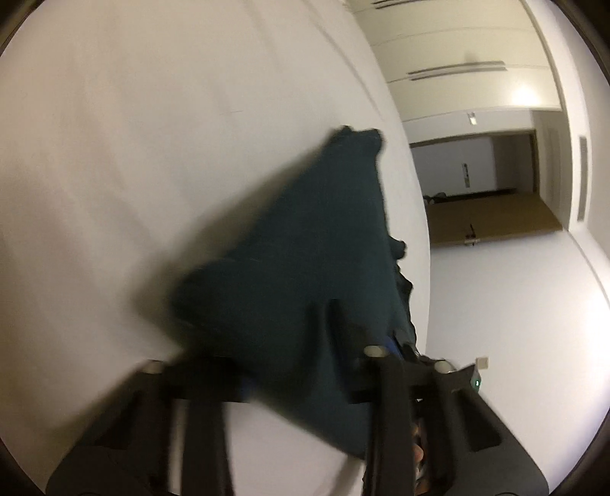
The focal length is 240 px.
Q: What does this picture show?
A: A gripper is held over a dark green-blue cloth lying on a white sheet, with pale cabinets and a door in the background.
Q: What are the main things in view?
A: dark cloth, white sheet, gripper, cabinets, door
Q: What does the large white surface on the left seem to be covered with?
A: fabric
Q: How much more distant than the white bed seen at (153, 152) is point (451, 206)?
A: 2.62m
